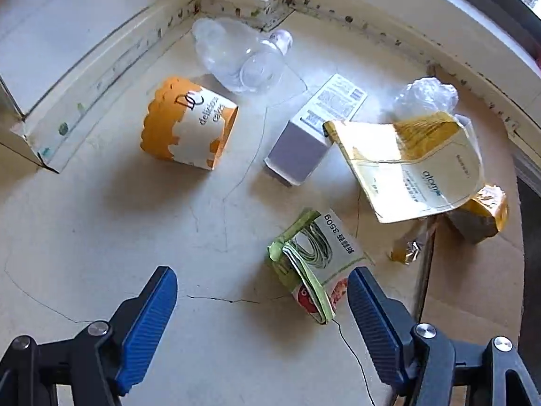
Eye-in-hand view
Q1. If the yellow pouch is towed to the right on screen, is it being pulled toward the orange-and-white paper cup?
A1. no

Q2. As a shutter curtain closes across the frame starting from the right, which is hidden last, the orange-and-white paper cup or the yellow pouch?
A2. the orange-and-white paper cup

